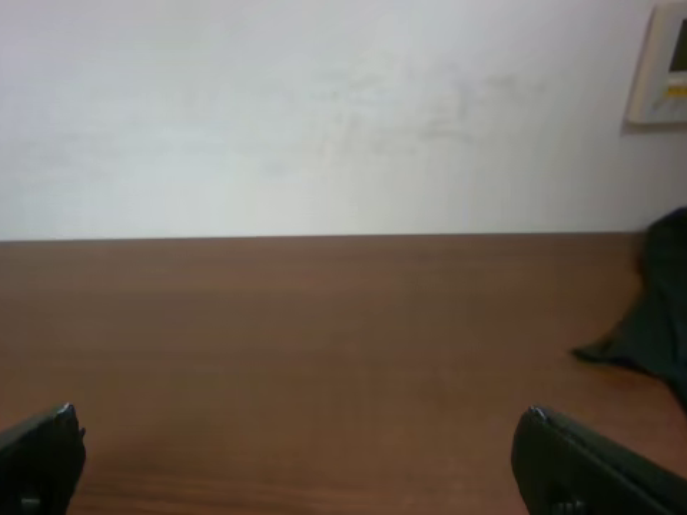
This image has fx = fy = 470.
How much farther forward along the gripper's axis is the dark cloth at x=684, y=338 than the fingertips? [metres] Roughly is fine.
0.24 metres

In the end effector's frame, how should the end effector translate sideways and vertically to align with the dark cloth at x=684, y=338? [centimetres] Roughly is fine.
Right: 31 centimetres; down: 15 centimetres

